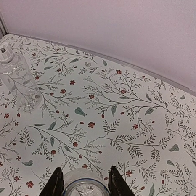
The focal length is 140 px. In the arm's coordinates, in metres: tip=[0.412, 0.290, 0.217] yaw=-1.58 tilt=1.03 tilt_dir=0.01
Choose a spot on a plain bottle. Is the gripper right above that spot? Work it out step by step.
Plain bottle: pixel (16, 78)
Where the gripper would land: (90, 181)
Gap right in the picture ≈ -0.146 m
Gap up in the picture ≈ 0.185 m
Picture right, in the arm's axes = (cos(yaw), sin(yaw)) = (cos(-1.58), sin(-1.58)) = (-0.009, -1.000)
Picture up, in the arm's axes = (-sin(yaw), cos(yaw)) = (1.000, -0.009)
Move = gap right × picture right + gap up × picture up = -0.146 × (-0.009, -1.000) + 0.185 × (1.000, -0.009) = (0.186, 0.144) m
New position = tip + move = (0.412, 0.290) + (0.186, 0.144) = (0.598, 0.434) m
Distance to move = √(0.186² + 0.144²) = 0.235 m
Lined up (within 0.02 m)? 0.235 ≥ 0.02, so no
